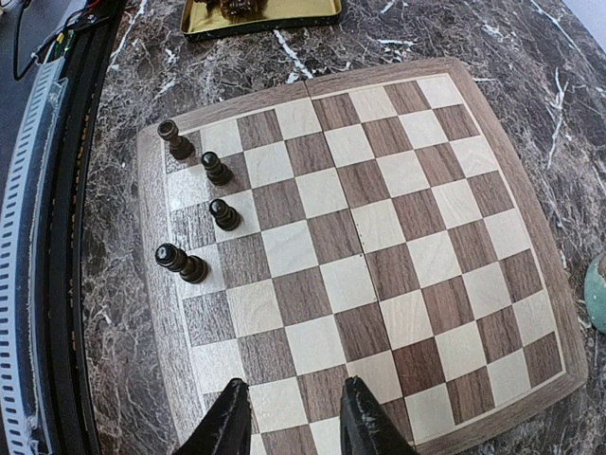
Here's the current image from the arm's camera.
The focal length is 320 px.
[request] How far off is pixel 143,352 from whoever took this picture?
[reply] About 20.9 cm from the camera.
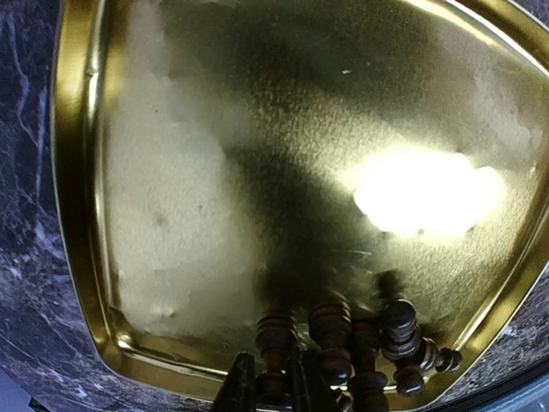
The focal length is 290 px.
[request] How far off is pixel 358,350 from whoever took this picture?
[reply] About 9.8 cm from the camera.
